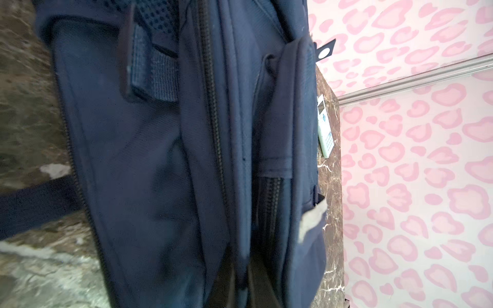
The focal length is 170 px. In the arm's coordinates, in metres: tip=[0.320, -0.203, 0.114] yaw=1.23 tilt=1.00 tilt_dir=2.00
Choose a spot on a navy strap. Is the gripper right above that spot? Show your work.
Navy strap: pixel (38, 204)
Going straight down, the gripper lands at: (241, 250)
Offset right in the image ≈ -0.079 m
Offset up in the image ≈ 0.022 m
Image right, in the arm's axes = (cos(yaw), sin(yaw)) = (cos(1.23), sin(1.23)) = (0.334, 0.942)
Image up, in the arm's axes = (-sin(yaw), cos(yaw)) = (-0.942, 0.334)
Move = offset right · image right + offset up · image up = -0.079 · (0.334, 0.942) + 0.022 · (-0.942, 0.334) = (-0.047, -0.067) m
New position = tip + move = (0.320, -0.203) + (-0.047, -0.067) = (0.273, -0.270) m
Distance to move = √((-0.047)² + (-0.067)²) = 0.082 m
Lined up (within 0.02 m)? 0.082 ≥ 0.02, so no
